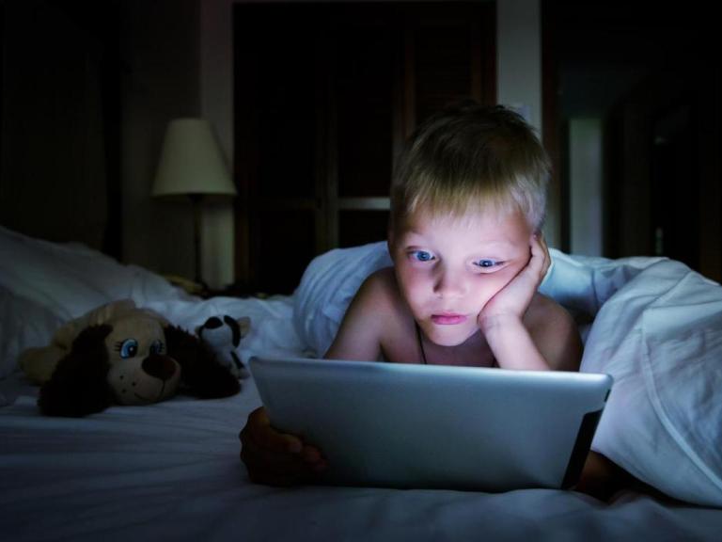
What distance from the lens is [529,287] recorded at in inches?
28.0

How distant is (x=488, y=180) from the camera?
2.28ft

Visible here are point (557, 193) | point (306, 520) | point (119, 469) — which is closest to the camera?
point (306, 520)

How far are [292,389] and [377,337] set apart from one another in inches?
13.7

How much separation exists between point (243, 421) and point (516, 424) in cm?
52

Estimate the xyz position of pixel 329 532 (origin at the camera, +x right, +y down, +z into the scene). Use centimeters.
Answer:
(-2, 20, 45)

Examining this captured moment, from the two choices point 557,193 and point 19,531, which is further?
point 557,193

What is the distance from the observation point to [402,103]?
125 inches

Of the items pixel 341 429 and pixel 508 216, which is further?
pixel 508 216

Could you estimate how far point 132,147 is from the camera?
2.81 metres

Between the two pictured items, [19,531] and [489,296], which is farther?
[489,296]

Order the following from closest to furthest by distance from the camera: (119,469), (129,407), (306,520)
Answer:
(306,520) → (119,469) → (129,407)

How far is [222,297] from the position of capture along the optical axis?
5.81ft

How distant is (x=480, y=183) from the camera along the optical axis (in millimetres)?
693

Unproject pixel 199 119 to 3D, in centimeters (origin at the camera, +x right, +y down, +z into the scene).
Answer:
(-74, -69, 271)

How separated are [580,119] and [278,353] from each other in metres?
6.14

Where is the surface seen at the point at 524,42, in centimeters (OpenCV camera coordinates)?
(89, -124, 312)

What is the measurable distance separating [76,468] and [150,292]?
3.77ft

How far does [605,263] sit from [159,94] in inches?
101

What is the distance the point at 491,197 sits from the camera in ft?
2.26

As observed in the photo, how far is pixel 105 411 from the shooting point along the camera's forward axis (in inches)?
36.7

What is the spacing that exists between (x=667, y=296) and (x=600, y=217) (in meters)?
6.20

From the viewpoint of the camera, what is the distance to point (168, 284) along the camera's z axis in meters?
1.87
